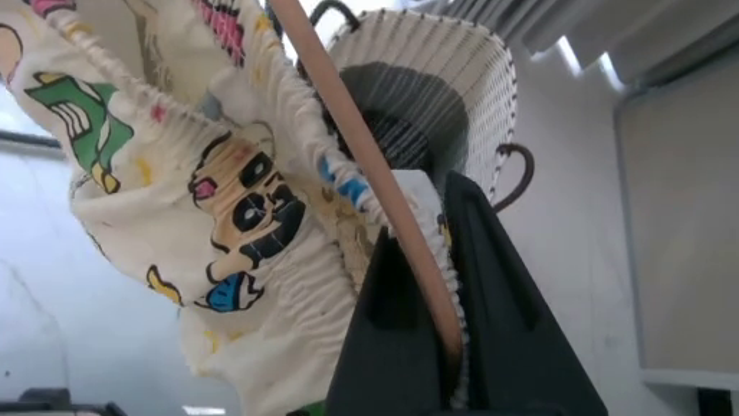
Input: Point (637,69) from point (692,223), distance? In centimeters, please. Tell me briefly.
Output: Going straight from point (637,69) to point (692,223) covers 52.3 centimeters.
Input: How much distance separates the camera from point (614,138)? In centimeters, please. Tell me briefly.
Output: From where the picture was taken, point (614,138) is about 147.5 centimeters away.
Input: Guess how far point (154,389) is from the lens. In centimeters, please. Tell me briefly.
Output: The camera sees point (154,389) at a depth of 80.9 centimeters.
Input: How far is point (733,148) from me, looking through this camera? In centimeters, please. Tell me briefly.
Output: Measured from the camera, point (733,148) is 118.2 centimeters away.
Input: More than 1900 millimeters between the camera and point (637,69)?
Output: no
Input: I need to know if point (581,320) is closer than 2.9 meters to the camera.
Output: yes
